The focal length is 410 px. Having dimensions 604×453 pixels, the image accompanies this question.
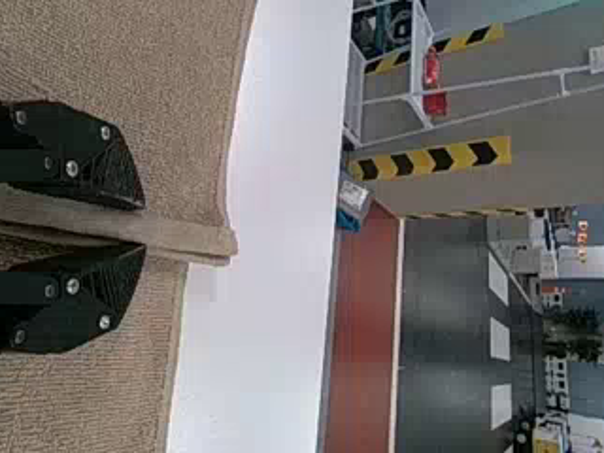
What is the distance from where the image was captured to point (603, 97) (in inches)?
66.49

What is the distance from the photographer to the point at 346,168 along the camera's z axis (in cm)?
225.0

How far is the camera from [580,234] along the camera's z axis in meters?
11.422

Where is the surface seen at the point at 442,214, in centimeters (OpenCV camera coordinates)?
(89.6, -7.9, 266.4)

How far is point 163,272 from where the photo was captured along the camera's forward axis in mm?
223

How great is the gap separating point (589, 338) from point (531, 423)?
574.4 centimetres

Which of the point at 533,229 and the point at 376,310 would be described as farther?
the point at 533,229

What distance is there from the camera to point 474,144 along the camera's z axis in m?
1.924

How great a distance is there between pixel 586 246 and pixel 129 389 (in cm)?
1394.9

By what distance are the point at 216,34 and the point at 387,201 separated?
2349 mm

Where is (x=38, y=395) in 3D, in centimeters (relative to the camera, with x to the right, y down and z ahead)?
(-11.1, 7.1, 16.7)

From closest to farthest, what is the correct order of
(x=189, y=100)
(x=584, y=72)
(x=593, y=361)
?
(x=189, y=100)
(x=584, y=72)
(x=593, y=361)

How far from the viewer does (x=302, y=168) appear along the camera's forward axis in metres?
0.366

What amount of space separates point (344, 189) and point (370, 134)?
0.399m

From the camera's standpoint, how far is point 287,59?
0.356 m

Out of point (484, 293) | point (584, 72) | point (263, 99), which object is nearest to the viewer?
point (263, 99)

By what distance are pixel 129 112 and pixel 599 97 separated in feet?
6.634

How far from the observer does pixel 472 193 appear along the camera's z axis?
2.309m

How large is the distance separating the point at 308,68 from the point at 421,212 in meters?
2.420

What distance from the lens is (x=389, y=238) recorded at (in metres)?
2.908

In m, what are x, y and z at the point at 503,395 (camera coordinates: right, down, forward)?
(3.085, 2.603, 6.419)

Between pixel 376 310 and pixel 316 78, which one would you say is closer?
pixel 316 78

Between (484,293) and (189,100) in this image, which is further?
(484,293)
